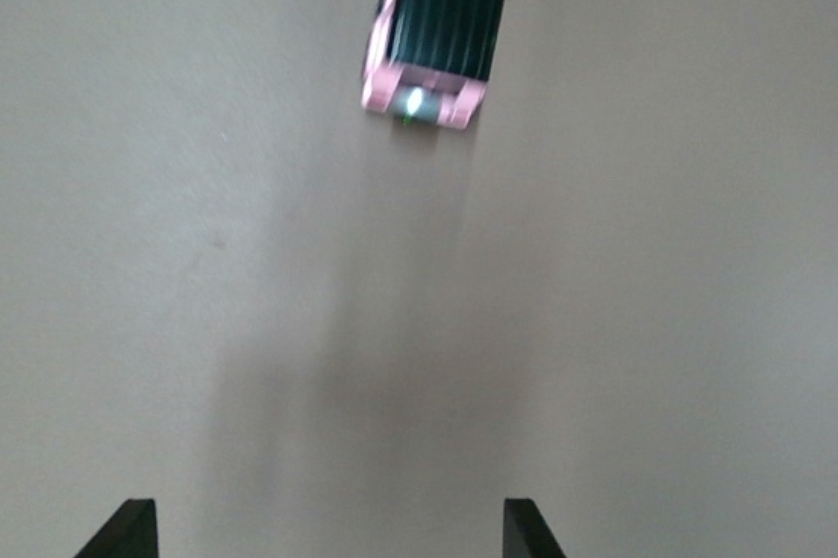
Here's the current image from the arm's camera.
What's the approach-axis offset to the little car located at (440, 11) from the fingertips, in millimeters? 81 mm along the approach axis.
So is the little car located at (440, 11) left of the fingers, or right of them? The little car located at (440, 11)? right.
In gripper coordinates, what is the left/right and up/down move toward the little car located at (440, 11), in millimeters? Go 38 mm right and 164 mm up.
